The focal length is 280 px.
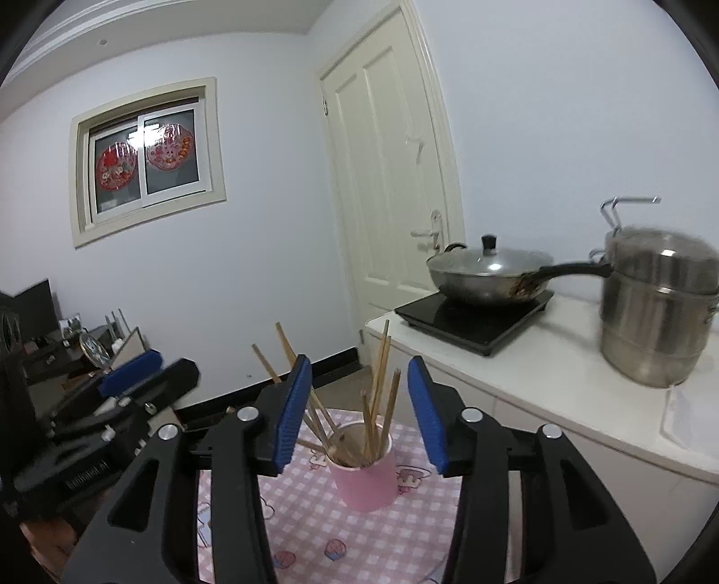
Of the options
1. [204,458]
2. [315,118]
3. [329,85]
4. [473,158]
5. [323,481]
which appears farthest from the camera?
[315,118]

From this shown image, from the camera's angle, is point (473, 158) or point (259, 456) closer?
point (259, 456)

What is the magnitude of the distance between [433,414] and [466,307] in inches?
22.78

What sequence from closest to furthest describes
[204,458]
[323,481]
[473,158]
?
[204,458], [323,481], [473,158]

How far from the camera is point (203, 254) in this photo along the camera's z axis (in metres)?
1.408

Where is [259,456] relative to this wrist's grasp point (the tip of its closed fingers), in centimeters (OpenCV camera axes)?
(-2.9, 1.0, -6.3)

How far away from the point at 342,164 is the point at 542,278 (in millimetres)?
1383

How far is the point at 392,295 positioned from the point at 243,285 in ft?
2.843

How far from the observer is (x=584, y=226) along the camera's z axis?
0.551m

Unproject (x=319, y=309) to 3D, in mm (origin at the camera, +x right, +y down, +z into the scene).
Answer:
(-254, 106, 1822)

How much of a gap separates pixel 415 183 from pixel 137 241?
150.0 centimetres

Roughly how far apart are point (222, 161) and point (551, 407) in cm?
176.2

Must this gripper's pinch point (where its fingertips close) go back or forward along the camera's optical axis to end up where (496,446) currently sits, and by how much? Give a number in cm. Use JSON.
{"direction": "back", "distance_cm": 6.5}

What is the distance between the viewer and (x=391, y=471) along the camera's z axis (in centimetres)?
27.7

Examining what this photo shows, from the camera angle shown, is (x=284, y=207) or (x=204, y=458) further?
(x=284, y=207)

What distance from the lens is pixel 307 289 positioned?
1.754m

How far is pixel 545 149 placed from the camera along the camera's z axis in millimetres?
576

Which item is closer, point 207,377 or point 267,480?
point 267,480

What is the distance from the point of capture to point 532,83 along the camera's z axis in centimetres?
50.9

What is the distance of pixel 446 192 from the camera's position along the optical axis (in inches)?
37.62

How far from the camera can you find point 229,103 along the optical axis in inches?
50.37

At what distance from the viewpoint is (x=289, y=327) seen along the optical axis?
1743mm

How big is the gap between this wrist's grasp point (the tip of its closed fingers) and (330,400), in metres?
1.612

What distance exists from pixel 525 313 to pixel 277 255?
141.8 centimetres

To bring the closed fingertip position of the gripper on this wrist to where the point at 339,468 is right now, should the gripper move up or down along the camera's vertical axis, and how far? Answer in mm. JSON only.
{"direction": "down", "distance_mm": 152}

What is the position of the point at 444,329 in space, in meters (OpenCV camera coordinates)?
(0.174, 0.074, 0.538)

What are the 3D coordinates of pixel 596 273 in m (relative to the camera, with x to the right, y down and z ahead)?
(0.344, -0.029, 0.290)
